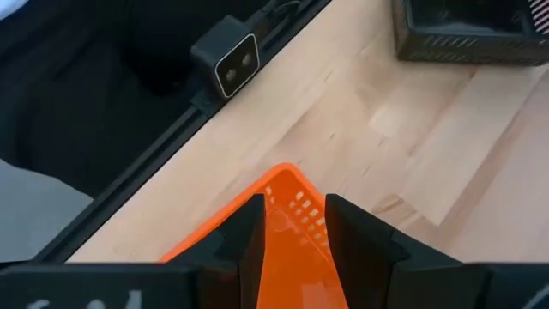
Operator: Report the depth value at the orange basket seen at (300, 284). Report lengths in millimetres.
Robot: 203 millimetres
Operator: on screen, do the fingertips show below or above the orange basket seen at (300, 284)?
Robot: above
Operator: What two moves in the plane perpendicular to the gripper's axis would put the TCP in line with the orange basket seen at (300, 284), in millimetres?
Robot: 10 millimetres to the right and 104 millimetres down
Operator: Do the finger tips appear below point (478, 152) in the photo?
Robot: yes
